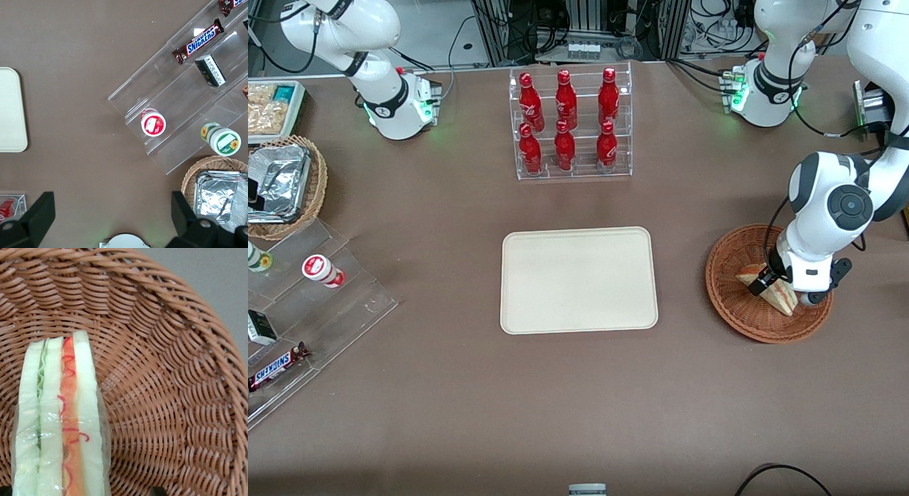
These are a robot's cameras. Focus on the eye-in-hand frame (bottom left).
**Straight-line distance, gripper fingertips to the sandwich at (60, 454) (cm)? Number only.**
4

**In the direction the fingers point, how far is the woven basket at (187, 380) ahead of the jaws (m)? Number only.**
0.06

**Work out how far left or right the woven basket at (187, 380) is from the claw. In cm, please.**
8 right

